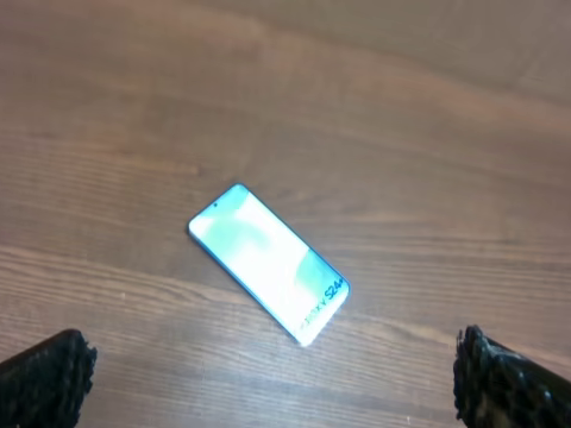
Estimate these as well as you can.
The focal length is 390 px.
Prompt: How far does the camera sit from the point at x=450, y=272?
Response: Approx. 16.3 inches

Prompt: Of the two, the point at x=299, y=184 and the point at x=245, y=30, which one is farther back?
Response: The point at x=245, y=30

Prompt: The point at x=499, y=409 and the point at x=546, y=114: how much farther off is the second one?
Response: Approx. 19.0 inches

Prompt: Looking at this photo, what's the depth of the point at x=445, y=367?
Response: Approx. 14.5 inches

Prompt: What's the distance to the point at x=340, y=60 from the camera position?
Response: Approx. 20.6 inches

